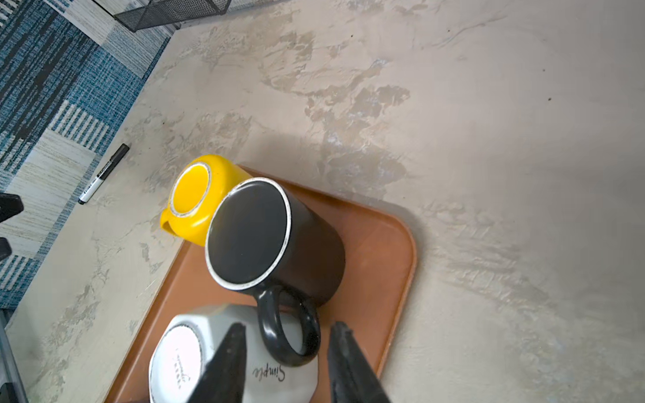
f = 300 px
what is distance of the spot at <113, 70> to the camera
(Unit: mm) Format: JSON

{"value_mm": 643}

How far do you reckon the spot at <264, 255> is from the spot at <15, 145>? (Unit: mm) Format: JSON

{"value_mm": 691}

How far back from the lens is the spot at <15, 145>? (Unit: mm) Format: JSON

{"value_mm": 533}

